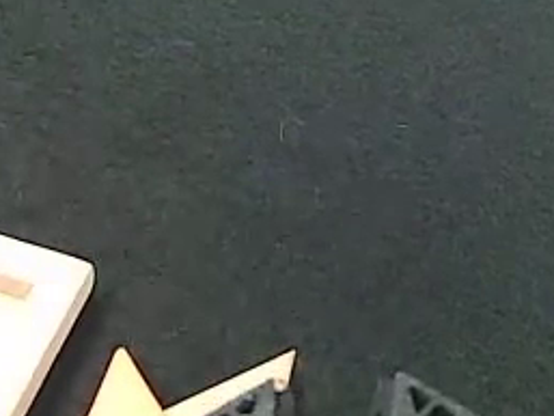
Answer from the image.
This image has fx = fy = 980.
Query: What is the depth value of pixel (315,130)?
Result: 0.275 m.
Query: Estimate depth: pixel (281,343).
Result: Roughly 0.229 m from the viewpoint.
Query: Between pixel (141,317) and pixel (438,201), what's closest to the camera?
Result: That's pixel (141,317).
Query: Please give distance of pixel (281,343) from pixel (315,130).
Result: Looks like 0.071 m.
